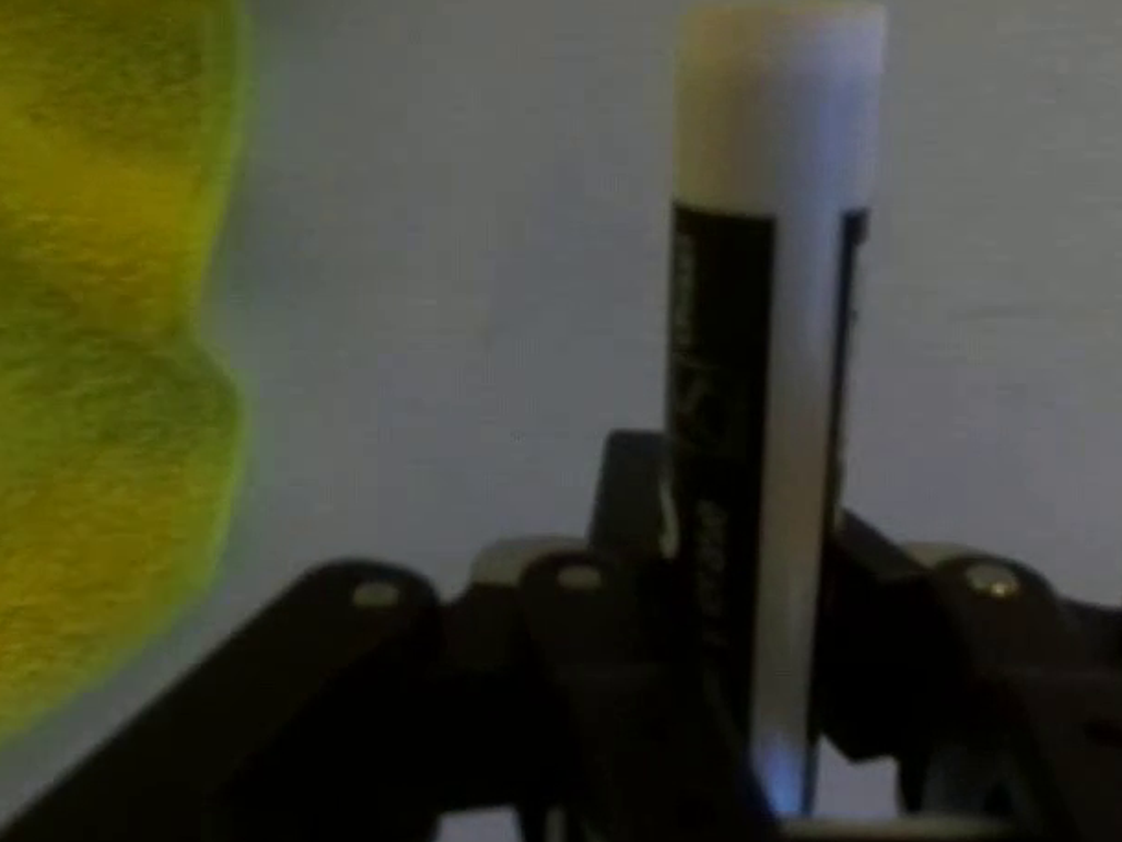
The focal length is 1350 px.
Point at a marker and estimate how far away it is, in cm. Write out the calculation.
Position in the image: (776, 72)
Edges: (668, 395), (842, 410)
Apparent span = sqrt((842 - 668)**2 + (410 - 395)**2) = 175 px
Physical span ~ 1.6 cm
Depth = focal length * physical span / apparent span = 1350 * 1.6 / 175 = 12.3 cm
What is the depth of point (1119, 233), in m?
0.20
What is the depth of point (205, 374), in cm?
23.4
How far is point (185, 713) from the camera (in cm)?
10.5
